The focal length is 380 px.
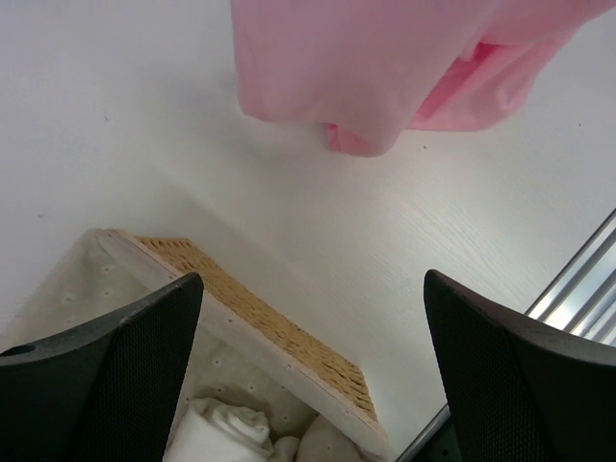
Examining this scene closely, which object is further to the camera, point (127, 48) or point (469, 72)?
point (127, 48)

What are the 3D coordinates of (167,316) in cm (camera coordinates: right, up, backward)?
(-4.4, -2.5, -11.4)

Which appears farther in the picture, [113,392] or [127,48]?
[127,48]

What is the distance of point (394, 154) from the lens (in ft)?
1.384

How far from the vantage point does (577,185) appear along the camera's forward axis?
423 mm

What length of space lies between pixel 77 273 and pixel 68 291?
0.014 m

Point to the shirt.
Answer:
(366,77)

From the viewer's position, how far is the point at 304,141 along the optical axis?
422 millimetres

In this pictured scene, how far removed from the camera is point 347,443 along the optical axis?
0.275 meters

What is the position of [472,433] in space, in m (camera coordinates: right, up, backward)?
(0.044, -0.056, -0.104)

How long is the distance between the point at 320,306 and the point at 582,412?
0.360 m

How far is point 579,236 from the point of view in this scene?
42.0cm

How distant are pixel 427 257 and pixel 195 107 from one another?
1.014 ft

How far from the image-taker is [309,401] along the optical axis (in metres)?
0.248

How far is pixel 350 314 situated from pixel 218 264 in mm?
156

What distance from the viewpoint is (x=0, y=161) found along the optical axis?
42.1 cm

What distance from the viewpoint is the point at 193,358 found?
1.325 ft
